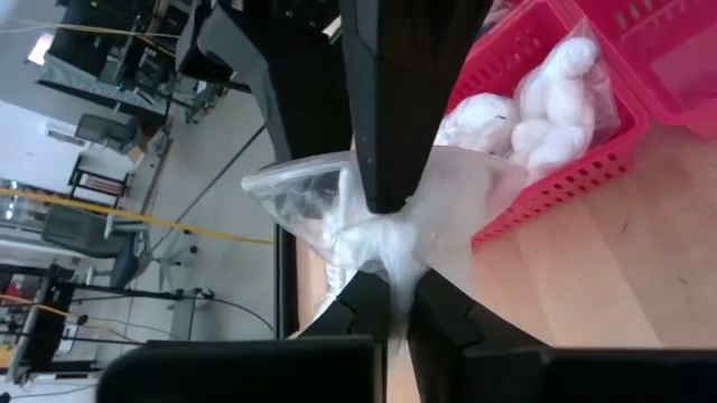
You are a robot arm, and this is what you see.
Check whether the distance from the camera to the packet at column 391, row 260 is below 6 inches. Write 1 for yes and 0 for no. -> 1
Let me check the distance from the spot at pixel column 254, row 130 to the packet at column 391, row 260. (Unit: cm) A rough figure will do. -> Around 314 centimetres, point to point.
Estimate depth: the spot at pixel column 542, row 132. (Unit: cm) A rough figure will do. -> Approximately 19 centimetres.
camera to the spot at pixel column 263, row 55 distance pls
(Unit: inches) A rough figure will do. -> About 5 inches from the camera.
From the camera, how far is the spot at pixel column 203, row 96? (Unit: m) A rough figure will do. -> About 4.07 metres from the camera.
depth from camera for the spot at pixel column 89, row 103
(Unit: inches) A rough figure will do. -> 179 inches or so.
